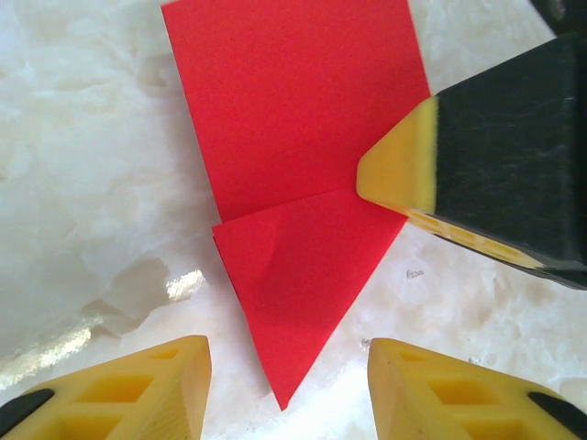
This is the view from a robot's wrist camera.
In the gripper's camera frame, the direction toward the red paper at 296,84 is up.
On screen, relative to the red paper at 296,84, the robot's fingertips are lower.
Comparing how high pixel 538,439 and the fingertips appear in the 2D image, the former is lower.
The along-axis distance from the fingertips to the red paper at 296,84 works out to 79 millimetres.
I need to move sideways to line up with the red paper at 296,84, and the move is 2 millimetres to the right.
